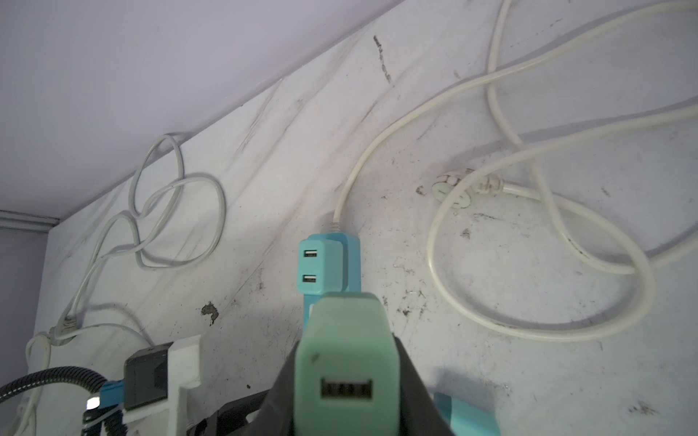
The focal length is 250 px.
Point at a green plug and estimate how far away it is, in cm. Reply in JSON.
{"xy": [347, 358], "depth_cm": 5.9}
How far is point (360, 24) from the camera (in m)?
0.32
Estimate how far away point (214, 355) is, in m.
0.31
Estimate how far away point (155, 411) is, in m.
0.17
